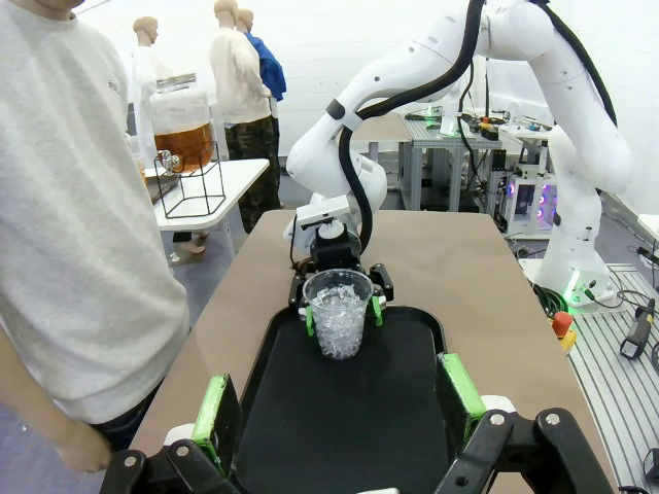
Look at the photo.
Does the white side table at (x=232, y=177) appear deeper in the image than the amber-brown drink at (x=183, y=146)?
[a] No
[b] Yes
[b] Yes
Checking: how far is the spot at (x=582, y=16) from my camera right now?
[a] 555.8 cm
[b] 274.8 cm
[b] 274.8 cm
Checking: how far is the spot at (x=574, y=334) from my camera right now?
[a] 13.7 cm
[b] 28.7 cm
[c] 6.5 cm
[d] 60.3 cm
[d] 60.3 cm
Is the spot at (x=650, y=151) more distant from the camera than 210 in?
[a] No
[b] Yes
[a] No
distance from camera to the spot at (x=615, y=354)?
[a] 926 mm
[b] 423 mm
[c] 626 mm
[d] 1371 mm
[c] 626 mm
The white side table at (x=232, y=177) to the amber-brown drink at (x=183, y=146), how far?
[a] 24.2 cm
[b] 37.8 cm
[b] 37.8 cm
